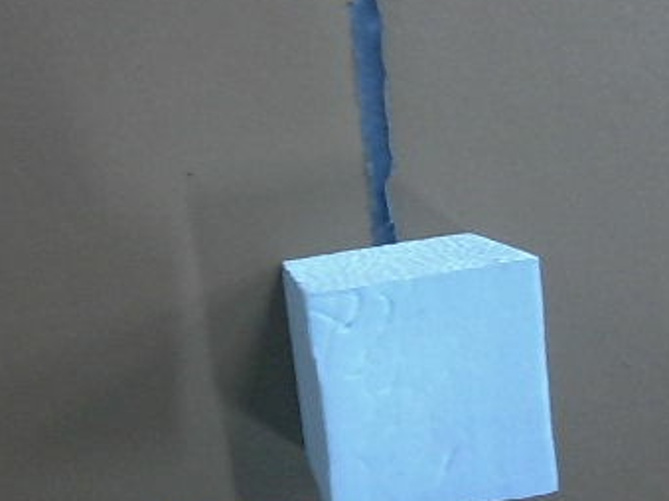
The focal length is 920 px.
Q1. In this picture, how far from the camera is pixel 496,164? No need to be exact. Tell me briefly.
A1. Roughly 12 inches.

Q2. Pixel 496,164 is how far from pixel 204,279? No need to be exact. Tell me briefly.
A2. Roughly 4 inches.

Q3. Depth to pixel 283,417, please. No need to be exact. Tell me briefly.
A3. Estimated at 11 inches.

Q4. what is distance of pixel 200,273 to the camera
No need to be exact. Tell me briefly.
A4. 11 inches from the camera.

